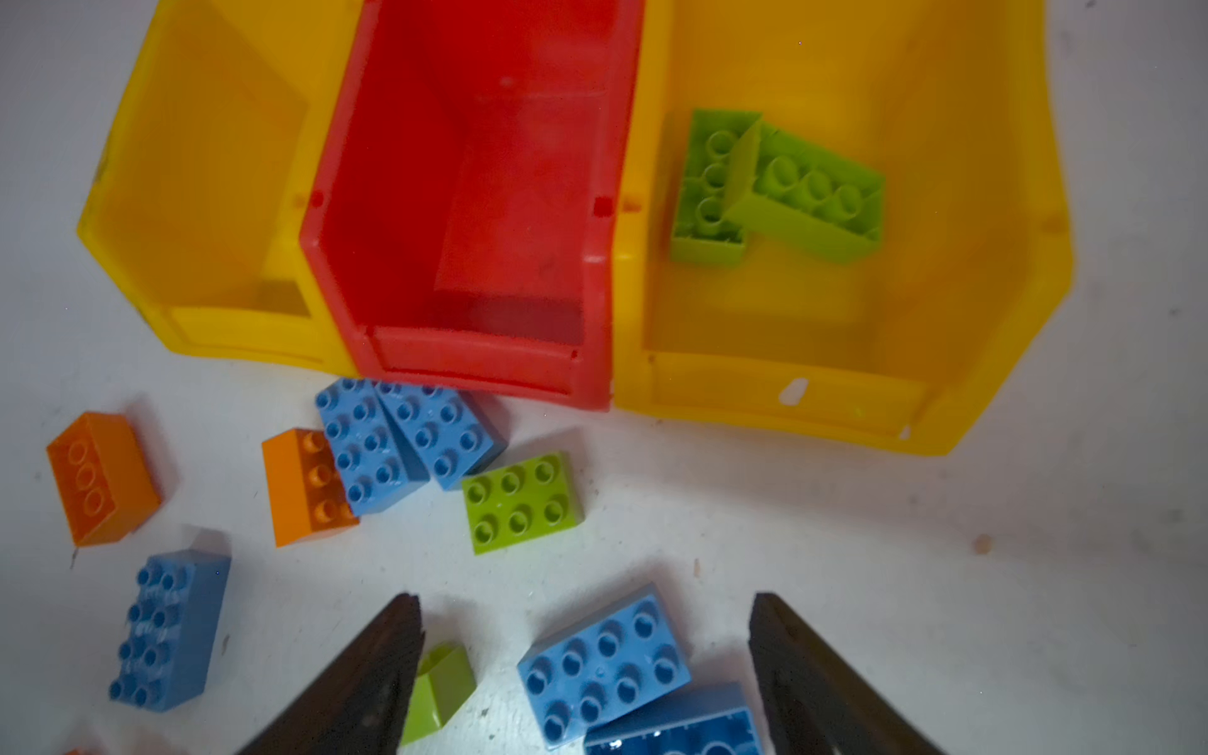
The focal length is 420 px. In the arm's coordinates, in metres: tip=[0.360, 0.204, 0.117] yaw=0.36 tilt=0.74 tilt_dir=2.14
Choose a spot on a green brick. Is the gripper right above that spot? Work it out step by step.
Green brick: pixel (522, 501)
Spot straight below the gripper: (631, 557)
Offset right in the image ~ -0.046 m
Offset up in the image ~ 0.023 m
Image right, in the arm's axes = (cos(yaw), sin(yaw)) = (cos(0.36), sin(0.36)) = (0.936, 0.352)
Image up, in the arm's axes = (-sin(yaw), cos(yaw)) = (-0.352, 0.936)
Move = offset right * image right + offset up * image up = -0.046 * (0.936, 0.352) + 0.023 * (-0.352, 0.936) = (-0.051, 0.005) m
New position = tip + move = (0.360, 0.204) + (-0.051, 0.005) = (0.309, 0.209) m
Distance to move = sqrt((-0.051)**2 + 0.005**2) = 0.051 m
Lined up (within 0.02 m)? 0.051 >= 0.02, so no
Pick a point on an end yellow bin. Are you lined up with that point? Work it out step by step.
End yellow bin: pixel (190, 224)
Spot straight below the gripper: (631, 557)
Offset right in the image ~ -0.239 m
Offset up in the image ~ 0.162 m
Image right, in the arm's axes = (cos(yaw), sin(yaw)) = (cos(0.36), sin(0.36)) = (0.936, 0.352)
Image up, in the arm's axes = (-sin(yaw), cos(yaw)) = (-0.352, 0.936)
Move = offset right * image right + offset up * image up = -0.239 * (0.936, 0.352) + 0.162 * (-0.352, 0.936) = (-0.281, 0.068) m
New position = tip + move = (0.360, 0.204) + (-0.281, 0.068) = (0.079, 0.272) m
Distance to move = sqrt((-0.281)**2 + 0.068**2) = 0.289 m
Lined up (within 0.02 m)? 0.289 >= 0.02, so no
